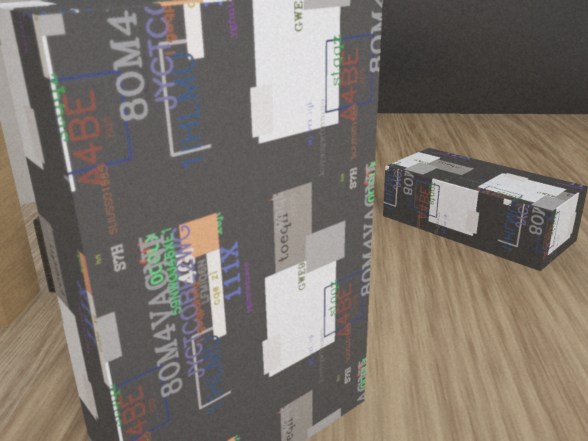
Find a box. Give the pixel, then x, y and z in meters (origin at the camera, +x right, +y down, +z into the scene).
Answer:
(485, 205), at (0.201, -0.016, 0.608)

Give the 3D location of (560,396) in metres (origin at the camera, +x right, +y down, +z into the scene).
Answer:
(0.195, 0.129, 0.425)

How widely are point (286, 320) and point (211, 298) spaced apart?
60 millimetres

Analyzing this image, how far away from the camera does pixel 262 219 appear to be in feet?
0.99

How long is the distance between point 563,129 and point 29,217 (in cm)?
241.1

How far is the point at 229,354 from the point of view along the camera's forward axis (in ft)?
1.04

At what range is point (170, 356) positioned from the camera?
29.1 centimetres

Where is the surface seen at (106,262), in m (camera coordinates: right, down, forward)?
(-0.081, 0.018, 0.251)

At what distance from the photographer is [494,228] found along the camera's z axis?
2.000ft

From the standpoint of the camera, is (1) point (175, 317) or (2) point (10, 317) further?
(2) point (10, 317)

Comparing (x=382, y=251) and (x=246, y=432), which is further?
(x=382, y=251)

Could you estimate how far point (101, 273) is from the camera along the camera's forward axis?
0.25 m

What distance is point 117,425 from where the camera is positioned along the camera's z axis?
28.3 cm

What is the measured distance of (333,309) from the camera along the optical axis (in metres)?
0.36

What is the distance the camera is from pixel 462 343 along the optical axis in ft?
1.59

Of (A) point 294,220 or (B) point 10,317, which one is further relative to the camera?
(B) point 10,317

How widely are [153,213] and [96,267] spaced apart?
3.4cm

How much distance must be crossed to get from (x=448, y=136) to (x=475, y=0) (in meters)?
0.26
